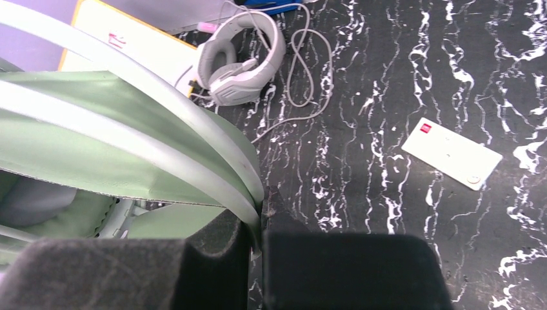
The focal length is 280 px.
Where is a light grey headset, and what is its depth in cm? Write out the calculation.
Position in the image: (234, 81)
Opposite edges: (208, 89), (277, 26)
Apparent size = √((277 - 208)² + (89 - 26)²) = 93 px
Real size ≈ 18.6 cm
Distance = focal length · real size / apparent size = 280 · 18.6 / 93 = 56.0 cm
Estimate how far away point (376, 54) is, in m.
0.490
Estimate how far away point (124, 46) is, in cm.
63.8
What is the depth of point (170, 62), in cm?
68.1
